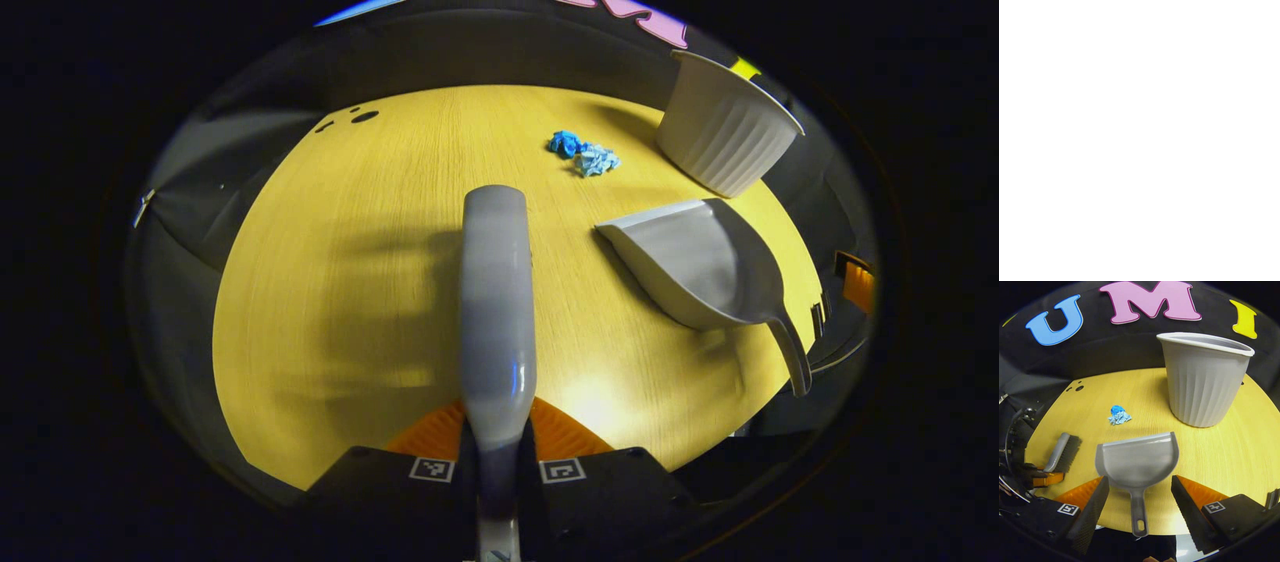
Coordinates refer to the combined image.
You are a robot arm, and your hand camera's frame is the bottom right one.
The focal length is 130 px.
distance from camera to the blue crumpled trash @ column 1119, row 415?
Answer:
15.2 inches
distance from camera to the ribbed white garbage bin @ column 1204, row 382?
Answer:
7.9 inches
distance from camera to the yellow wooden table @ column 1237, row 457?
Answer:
9.8 inches
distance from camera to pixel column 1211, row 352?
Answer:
5.5 inches
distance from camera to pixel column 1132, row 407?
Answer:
17.1 inches
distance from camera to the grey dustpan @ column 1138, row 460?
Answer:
11.2 inches
